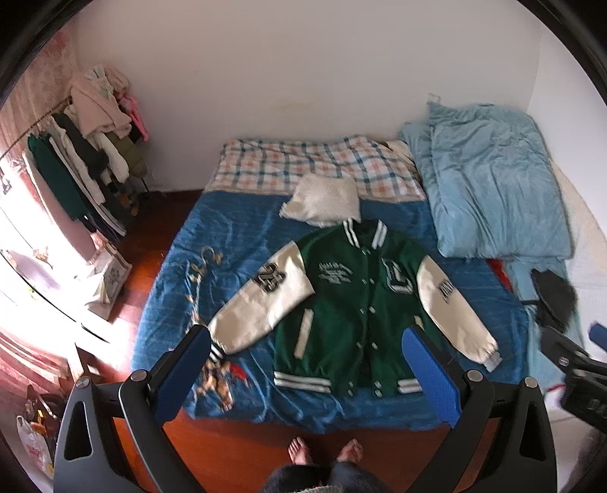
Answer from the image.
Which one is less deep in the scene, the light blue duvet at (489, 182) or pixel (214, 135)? light blue duvet at (489, 182)
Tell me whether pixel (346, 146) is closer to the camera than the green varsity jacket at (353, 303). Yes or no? no
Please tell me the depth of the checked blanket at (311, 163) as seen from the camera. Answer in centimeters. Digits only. 118.8
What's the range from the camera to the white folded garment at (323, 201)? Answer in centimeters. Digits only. 93.7
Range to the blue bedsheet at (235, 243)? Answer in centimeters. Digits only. 89.7
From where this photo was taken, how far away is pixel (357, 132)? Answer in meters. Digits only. 1.299
